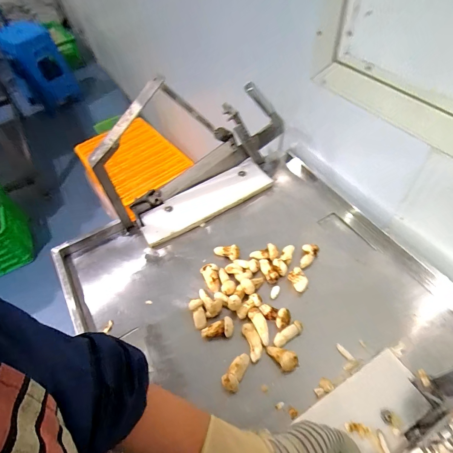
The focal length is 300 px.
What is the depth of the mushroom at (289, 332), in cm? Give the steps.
Opposite edges: (273, 344), (301, 324)
True size ≈ 5.8 cm
Apparent size = √((301 - 273)² + (344 - 324)²) = 34 px
Distance = focal length × true size / apparent size = 300 × 5.8 / 34 = 51.2 cm
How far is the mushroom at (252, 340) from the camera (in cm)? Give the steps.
Opposite edges: (246, 322), (259, 360)
True size ≈ 6.6 cm
Apparent size = √((259 - 246)² + (360 - 322)²) = 40 px
Distance = focal length × true size / apparent size = 300 × 6.6 / 40 = 49.5 cm
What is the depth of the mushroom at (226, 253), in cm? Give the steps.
Opposite edges: (214, 253), (239, 250)
True size ≈ 5.2 cm
Apparent size = √((239 - 214)² + (253 - 250)²) = 25 px
Distance = focal length × true size / apparent size = 300 × 5.2 / 25 = 62.4 cm
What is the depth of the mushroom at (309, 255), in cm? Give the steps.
Opposite edges: (306, 244), (306, 268)
True size ≈ 4.7 cm
Apparent size = 268 - 244 = 24 px
Distance = focal length × true size / apparent size = 300 × 4.7 / 24 = 58.8 cm
